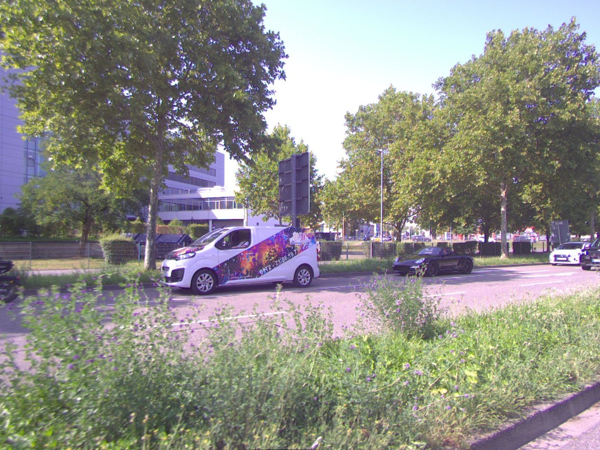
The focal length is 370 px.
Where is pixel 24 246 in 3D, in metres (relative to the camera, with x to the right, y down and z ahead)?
(-20.79, 1.54, 26.91)

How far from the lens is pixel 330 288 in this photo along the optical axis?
36.0ft

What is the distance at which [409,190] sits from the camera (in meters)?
26.5

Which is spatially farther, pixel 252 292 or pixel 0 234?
pixel 0 234

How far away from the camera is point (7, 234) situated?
27.3m

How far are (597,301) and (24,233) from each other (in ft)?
114

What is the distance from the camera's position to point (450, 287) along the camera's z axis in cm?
1106

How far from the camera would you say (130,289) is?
34.7 ft

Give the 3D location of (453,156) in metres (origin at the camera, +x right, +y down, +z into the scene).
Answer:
(9.68, -4.14, 23.89)

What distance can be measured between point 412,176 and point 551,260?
33.3 feet

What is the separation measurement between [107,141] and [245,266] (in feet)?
30.5

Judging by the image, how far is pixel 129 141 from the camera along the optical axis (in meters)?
15.3

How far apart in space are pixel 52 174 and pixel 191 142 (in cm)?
1302

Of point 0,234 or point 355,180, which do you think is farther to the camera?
point 355,180

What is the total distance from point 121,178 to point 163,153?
2.79 metres

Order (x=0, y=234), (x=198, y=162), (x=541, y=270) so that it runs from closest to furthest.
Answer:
(x=198, y=162), (x=541, y=270), (x=0, y=234)

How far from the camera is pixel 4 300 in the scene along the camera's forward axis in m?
8.16

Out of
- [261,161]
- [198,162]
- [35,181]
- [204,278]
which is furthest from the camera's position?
[261,161]

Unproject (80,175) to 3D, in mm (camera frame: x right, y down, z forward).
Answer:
(-14986, -3220, 24506)

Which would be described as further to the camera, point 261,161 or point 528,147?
point 261,161

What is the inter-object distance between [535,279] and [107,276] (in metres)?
14.4

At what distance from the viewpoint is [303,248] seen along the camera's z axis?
11835 millimetres

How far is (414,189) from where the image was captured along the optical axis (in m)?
26.1
